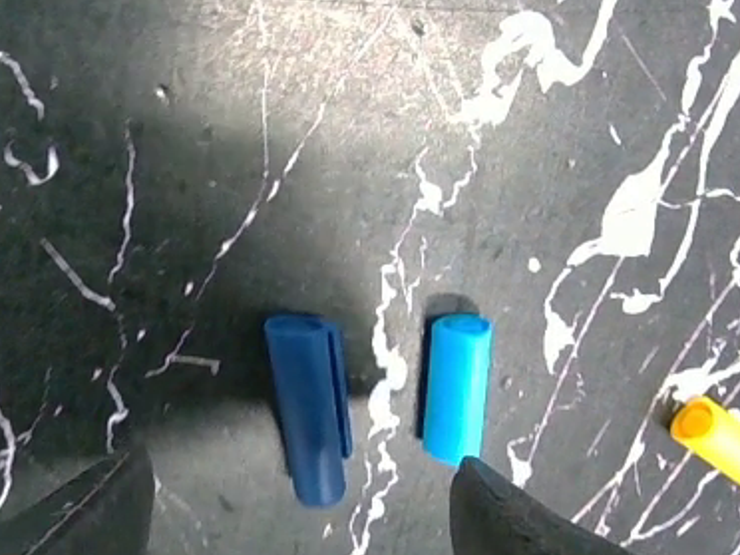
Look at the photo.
Sideways distance, fingertips to the yellow-capped pen seen at (703, 426)? 9.4 cm to the right.
Tell me how far the end effector's fingertips are from the blue cap seen at (305, 343). About 2.4 cm.
